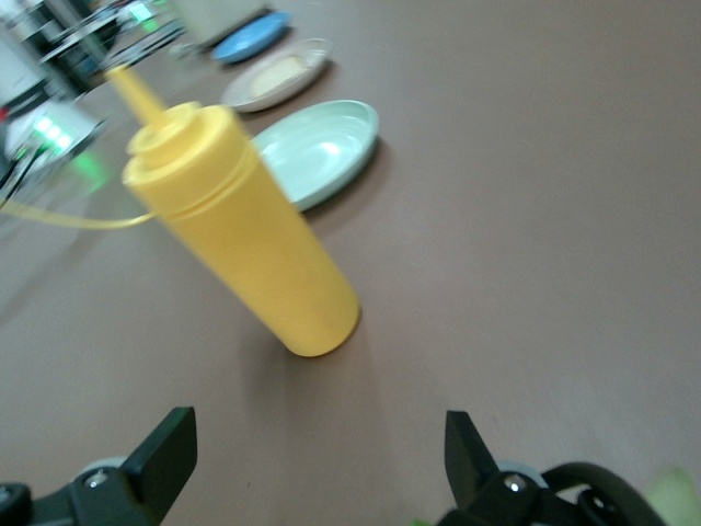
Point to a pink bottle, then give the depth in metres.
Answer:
No pink bottle in view, so I can't say.
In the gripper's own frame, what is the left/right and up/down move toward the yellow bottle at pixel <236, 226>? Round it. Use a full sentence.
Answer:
Getting the TCP in line with the yellow bottle at pixel <236, 226> takes 0.05m left and 0.07m up.
